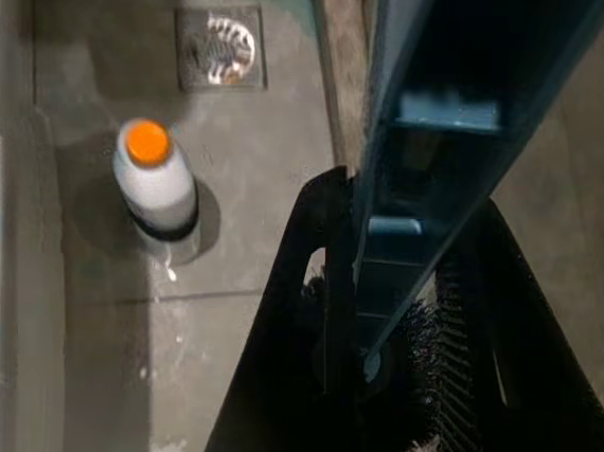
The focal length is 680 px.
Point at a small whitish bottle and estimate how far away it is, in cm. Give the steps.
Position in the image: (155, 185)
Edge pixels: (122, 195), (187, 164)
Size in the image = sqrt((187 - 122)^2 + (195 - 164)^2) = 72 px
Actual size: about 5.7 cm
Depth = focal length * actual size / size in the image = 680 * 5.7 / 72 = 53.8 cm
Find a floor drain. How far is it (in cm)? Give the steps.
Position in the image: (220, 47)
Edge pixels: (177, 50), (263, 46)
Size in the image = sqrt((263 - 177)^2 + (50 - 46)^2) = 86 px
Actual size: about 9.6 cm
Depth = focal length * actual size / size in the image = 680 * 9.6 / 86 = 75.9 cm
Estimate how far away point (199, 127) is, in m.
0.740
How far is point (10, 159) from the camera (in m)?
0.327
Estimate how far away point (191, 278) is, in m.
0.702
